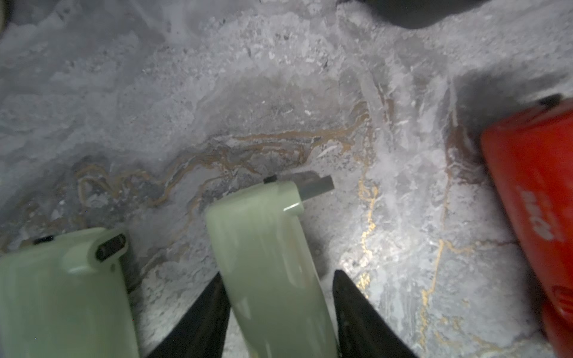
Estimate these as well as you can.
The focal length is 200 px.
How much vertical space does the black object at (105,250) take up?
Approximately 0.020 m

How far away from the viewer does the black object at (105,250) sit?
Approximately 0.086 m

